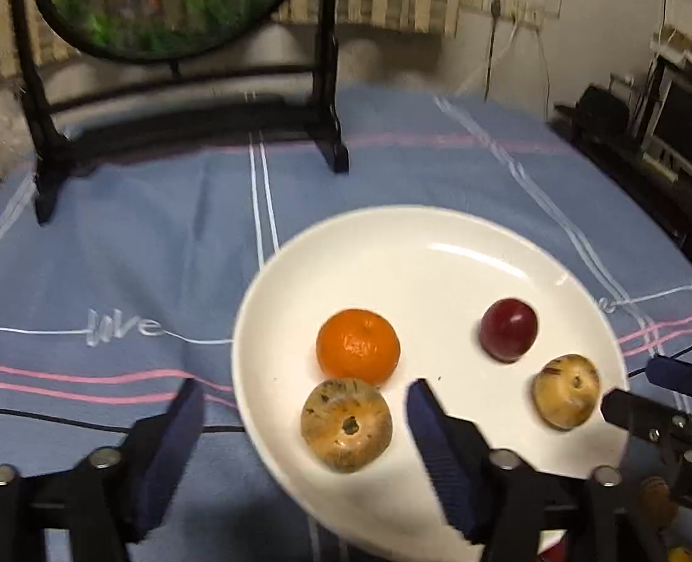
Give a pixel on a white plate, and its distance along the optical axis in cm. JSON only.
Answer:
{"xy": [456, 258], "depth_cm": 29.1}

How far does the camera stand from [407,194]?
374mm

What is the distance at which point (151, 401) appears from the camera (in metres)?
0.188

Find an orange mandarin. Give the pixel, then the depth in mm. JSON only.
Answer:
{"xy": [358, 346], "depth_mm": 189}

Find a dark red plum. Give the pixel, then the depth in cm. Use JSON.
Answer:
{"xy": [509, 329], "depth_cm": 21.6}

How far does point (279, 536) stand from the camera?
0.150m

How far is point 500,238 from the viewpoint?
0.948 feet

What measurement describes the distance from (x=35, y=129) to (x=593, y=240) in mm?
620

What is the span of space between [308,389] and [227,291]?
10.0cm

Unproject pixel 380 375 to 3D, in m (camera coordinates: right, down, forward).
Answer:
(0.019, 0.049, 0.191)

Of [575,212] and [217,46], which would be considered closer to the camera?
[217,46]

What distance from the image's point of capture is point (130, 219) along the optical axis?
30.4 cm

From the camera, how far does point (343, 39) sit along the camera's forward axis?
35.55 inches

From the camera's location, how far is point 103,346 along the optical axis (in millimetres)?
208

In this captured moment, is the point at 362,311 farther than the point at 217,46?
No

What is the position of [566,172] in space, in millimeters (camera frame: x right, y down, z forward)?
(310, -149, 447)

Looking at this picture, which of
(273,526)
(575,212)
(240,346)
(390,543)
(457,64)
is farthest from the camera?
(457,64)

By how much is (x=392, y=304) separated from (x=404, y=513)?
13.9 cm

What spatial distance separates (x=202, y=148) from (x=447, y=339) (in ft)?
1.155

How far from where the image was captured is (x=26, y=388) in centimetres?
17.4
